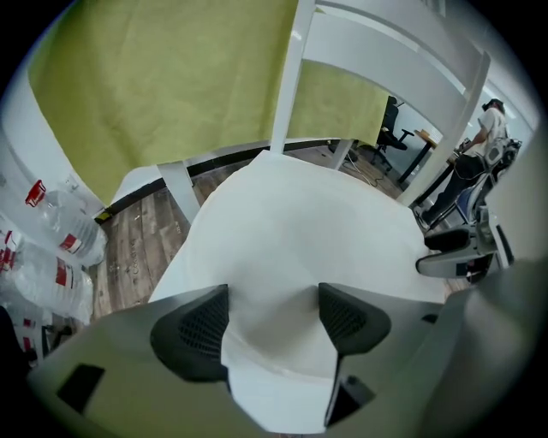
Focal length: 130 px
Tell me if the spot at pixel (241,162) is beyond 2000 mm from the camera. No.
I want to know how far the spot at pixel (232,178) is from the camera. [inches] 6.8 in.
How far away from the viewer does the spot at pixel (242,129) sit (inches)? 8.6 in.
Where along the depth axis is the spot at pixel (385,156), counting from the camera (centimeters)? 170.8 cm.
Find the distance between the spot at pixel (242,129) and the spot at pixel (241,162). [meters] 0.867 m.
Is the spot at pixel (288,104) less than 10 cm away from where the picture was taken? No.
